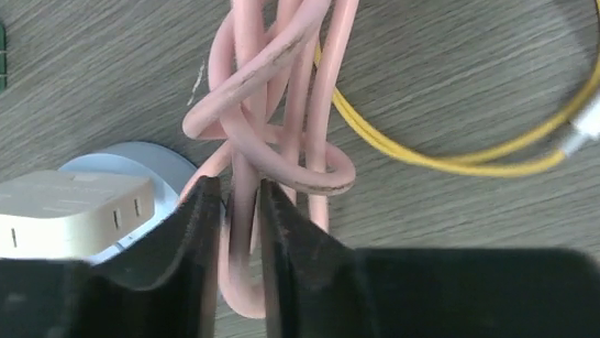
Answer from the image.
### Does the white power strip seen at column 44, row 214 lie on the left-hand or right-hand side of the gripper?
left

